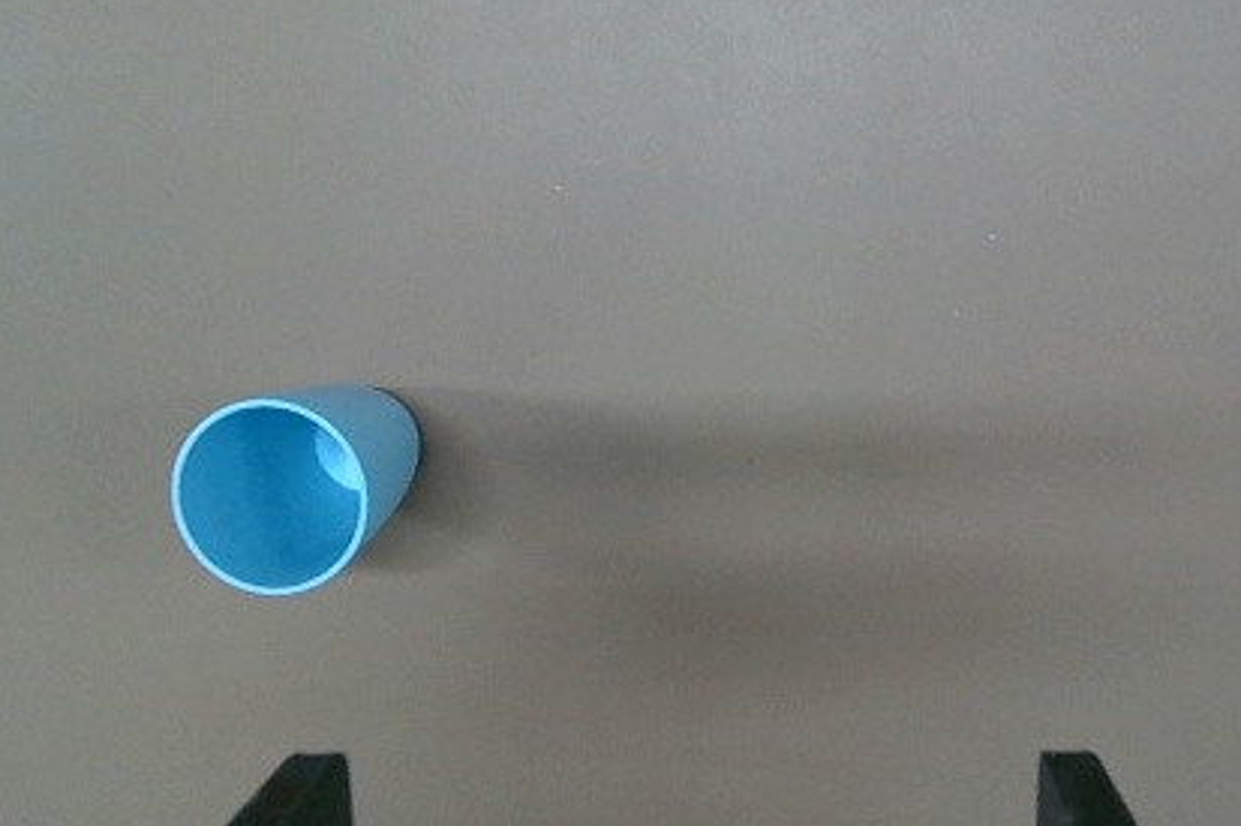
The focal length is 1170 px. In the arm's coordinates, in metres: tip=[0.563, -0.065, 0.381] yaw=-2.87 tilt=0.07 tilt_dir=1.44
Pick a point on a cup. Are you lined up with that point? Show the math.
Cup: pixel (286, 482)
Where the gripper would land: (773, 346)
Error right in the picture ≈ -0.225 m
Error up in the picture ≈ -0.056 m
Picture right, in the arm's axes = (cos(yaw), sin(yaw)) = (cos(-2.87), sin(-2.87)) = (-0.963, -0.268)
Picture up, in the arm's axes = (-sin(yaw), cos(yaw)) = (0.268, -0.963)
Move = error right × picture right + error up × picture up = -0.225 × (-0.963, -0.268) + (-0.056) × (0.268, -0.963) = (0.202, 0.114) m
Goal = tip + move = (0.563, -0.065) + (0.202, 0.114) = (0.765, 0.049) m
Length of the move = √(0.202² + 0.114²) = 0.232 m
Lined up (within 0.02 m)? 0.232 ≥ 0.02, so no
